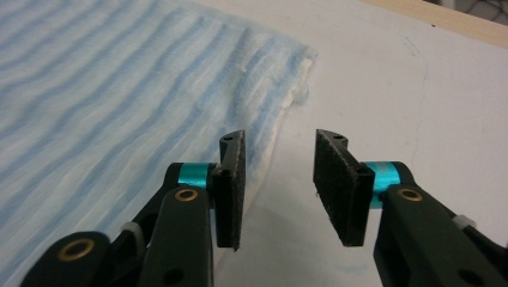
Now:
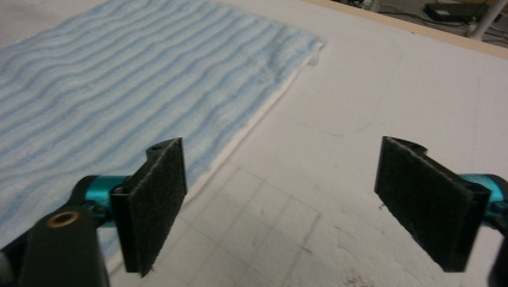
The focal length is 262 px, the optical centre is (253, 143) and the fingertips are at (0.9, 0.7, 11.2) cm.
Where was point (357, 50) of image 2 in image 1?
[364, 68]
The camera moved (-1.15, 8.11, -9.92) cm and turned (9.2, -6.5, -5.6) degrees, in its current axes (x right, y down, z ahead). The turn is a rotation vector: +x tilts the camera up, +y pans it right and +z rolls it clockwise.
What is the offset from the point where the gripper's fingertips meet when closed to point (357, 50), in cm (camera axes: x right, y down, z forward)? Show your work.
Match in image 1: (364, 68)
Lens distortion: small
Corrected for the turn = (364, 68) rotated by (-9.2, 6.5, 5.6) degrees = (402, 122)
Shift in y = 122 - 50 = 72 px
Pixels from centre = 122 - 143 = -21 px
Depth = (focal length * move down - pixels from centre * move ahead) / shift = (262 * 8.11 - (-21) * (-9.92)) / 72 = (2124.82 - 208.32) / 72 = 1916.5 / 72 = 26.6 cm
Right of the camera = (x - centre x) * depth / focal length = (357 - 253) * 26.6 / 262 = 10.6 cm
Down from the camera = (y - centre y) * depth / focal length = (50 - 143) * 26.6 / 262 = -9.4 cm
Offset = (right, down, depth) - fingertips = (10.6, -9.4, 26.6) - (0.9, 0.7, 11.2) = (9.7, -10.1, 15.4) cm
Between the fingers? no
